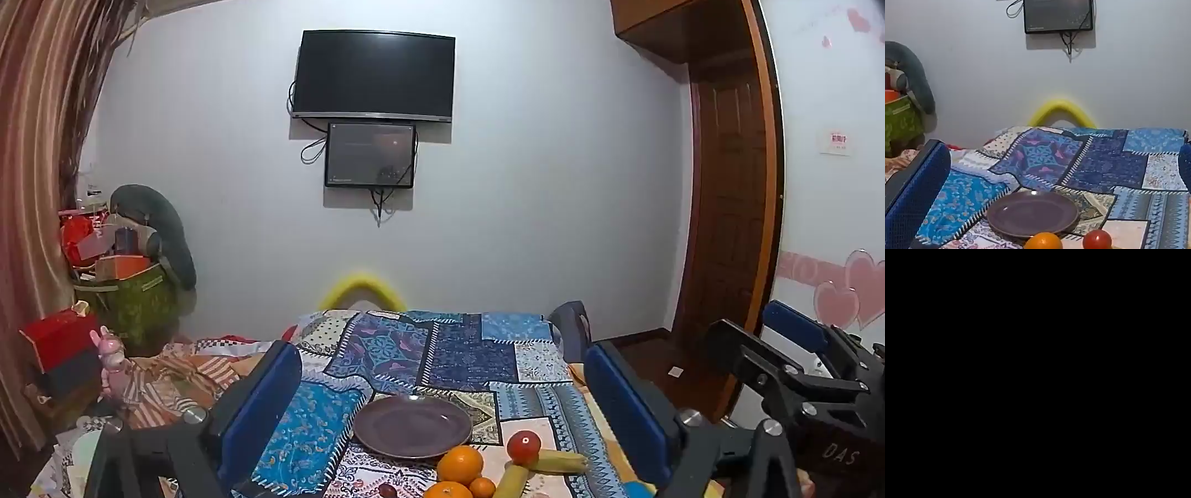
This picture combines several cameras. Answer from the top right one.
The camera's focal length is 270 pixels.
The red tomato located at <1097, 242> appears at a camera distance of 408 mm.
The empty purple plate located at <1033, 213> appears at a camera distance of 597 mm.
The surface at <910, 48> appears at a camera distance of 1757 mm.
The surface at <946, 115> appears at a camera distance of 1856 mm.
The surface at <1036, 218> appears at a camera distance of 577 mm.
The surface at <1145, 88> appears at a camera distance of 1510 mm.
